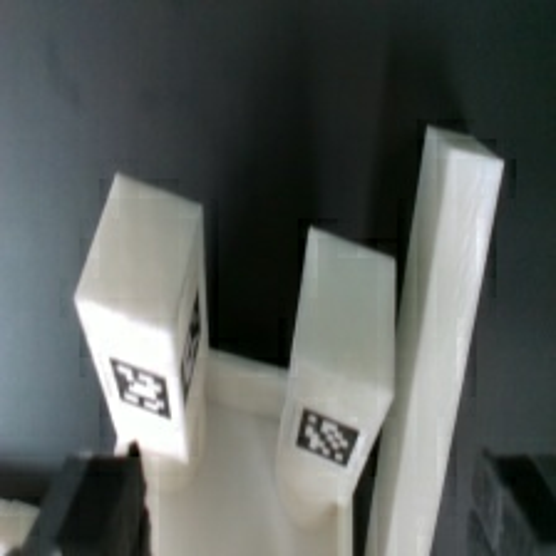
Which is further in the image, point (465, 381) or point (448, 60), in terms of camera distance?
point (465, 381)

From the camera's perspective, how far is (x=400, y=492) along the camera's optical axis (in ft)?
0.594

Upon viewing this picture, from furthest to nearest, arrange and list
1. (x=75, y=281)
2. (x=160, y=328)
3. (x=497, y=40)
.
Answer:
(x=75, y=281) > (x=497, y=40) > (x=160, y=328)

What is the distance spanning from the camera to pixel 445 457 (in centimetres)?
17.6

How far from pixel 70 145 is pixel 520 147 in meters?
0.205

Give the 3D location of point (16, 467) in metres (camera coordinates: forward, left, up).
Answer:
(0.220, 0.149, -0.061)

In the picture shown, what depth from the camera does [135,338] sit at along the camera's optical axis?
123 mm

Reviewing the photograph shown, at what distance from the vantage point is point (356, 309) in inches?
4.95

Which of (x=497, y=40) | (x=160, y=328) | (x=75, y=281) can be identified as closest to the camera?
(x=160, y=328)

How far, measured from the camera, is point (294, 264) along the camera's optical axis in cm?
19.1

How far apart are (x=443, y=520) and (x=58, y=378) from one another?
0.212m

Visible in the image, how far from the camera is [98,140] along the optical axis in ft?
0.597

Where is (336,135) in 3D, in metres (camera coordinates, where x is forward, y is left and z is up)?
(0.178, -0.025, 0.035)

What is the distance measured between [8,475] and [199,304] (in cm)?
15.5

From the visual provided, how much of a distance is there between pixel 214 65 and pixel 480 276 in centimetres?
12.2

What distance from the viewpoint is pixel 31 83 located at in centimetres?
17.8

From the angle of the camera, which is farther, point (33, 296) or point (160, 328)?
point (33, 296)

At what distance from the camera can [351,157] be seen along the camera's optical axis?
7.07 inches

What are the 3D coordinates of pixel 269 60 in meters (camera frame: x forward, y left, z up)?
(0.173, 0.006, 0.053)

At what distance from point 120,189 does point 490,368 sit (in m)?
0.178

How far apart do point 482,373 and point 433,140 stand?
0.258 feet

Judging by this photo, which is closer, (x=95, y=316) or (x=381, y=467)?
(x=95, y=316)

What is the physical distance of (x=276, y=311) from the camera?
0.196 m
